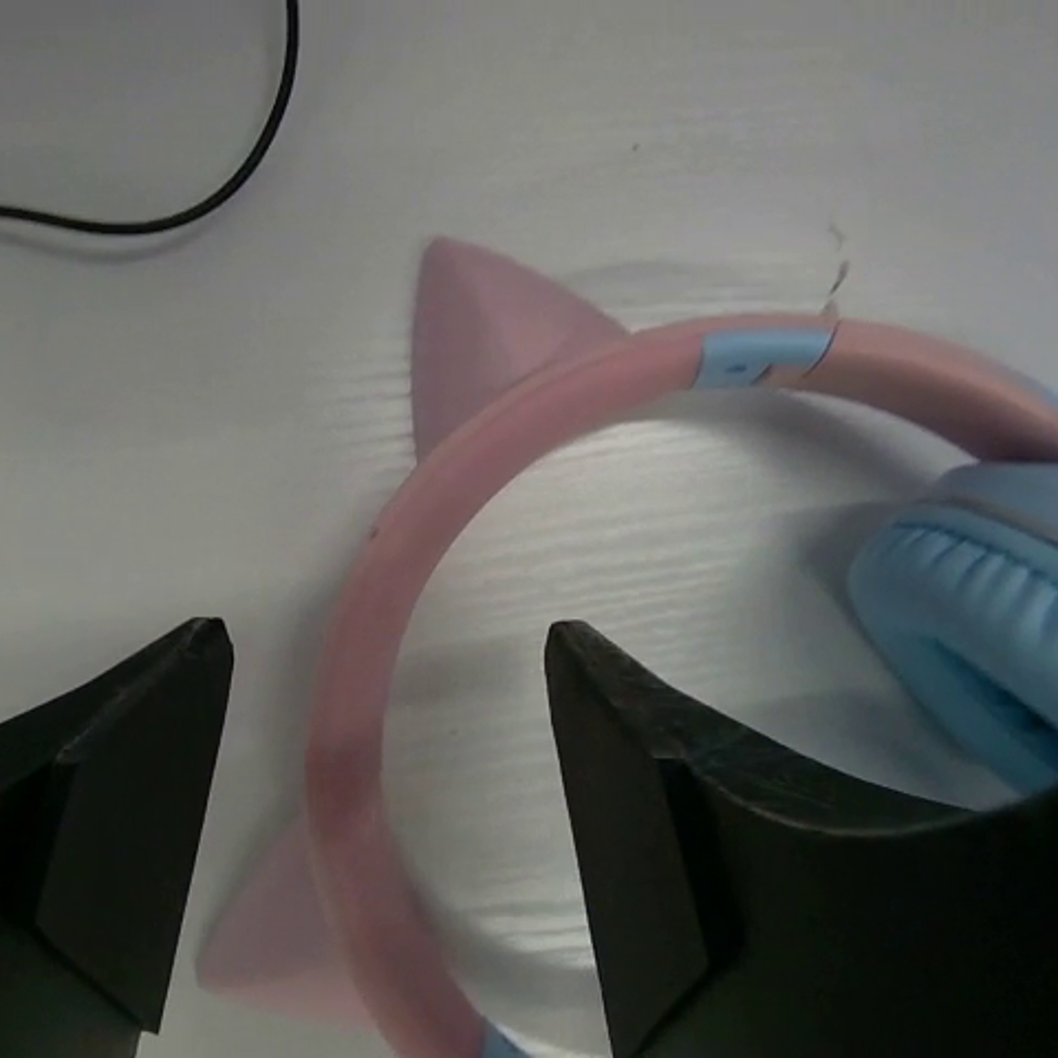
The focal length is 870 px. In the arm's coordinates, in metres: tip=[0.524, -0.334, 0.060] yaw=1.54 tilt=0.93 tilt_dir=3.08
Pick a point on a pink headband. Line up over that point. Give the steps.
Pink headband: pixel (510, 318)
Going straight down, the gripper lands at: (382, 628)
Error right in the image ≈ 0.027 m
Error up in the image ≈ 0.065 m
Image right, in the arm's axes = (cos(yaw), sin(yaw)) = (cos(1.54), sin(1.54)) = (0.031, 1.000)
Image up, in the arm's axes = (-sin(yaw), cos(yaw)) = (-1.000, 0.031)
Move = error right × image right + error up × image up = 0.027 × (0.031, 1.000) + 0.065 × (-1.000, 0.031) = (-0.064, 0.029) m
Target = tip + move = (0.524, -0.334) + (-0.064, 0.029) = (0.460, -0.305) m
Distance to move = √((-0.064)² + 0.029²) = 0.070 m
Lined up already (within 0.02 m)? 0.070 ≥ 0.02, so no
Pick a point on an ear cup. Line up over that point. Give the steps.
Ear cup: pixel (986, 589)
Going straight down, the gripper lands at: (382, 628)
Error right in the image ≈ 0.095 m
Error up in the image ≈ 0.008 m
Image right, in the arm's axes = (cos(yaw), sin(yaw)) = (cos(1.54), sin(1.54)) = (0.031, 1.000)
Image up, in the arm's axes = (-sin(yaw), cos(yaw)) = (-1.000, 0.031)
Move = error right × image right + error up × image up = 0.095 × (0.031, 1.000) + 0.008 × (-1.000, 0.031) = (-0.005, 0.095) m
Target = tip + move = (0.524, -0.334) + (-0.005, 0.095) = (0.519, -0.239) m
Distance to move = √((-0.005)² + 0.095²) = 0.095 m
Lined up already (within 0.02 m)? 0.095 ≥ 0.02, so no
